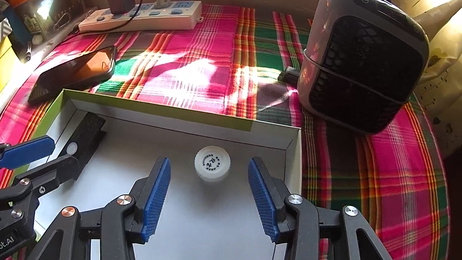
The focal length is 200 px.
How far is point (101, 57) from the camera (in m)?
0.25
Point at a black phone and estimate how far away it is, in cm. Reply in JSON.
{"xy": [92, 68], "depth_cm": 23.7}
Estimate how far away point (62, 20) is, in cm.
37.9
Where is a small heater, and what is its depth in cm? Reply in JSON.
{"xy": [366, 53], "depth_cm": 11.0}
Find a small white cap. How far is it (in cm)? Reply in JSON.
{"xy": [211, 160], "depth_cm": 14.2}
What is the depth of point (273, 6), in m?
0.37
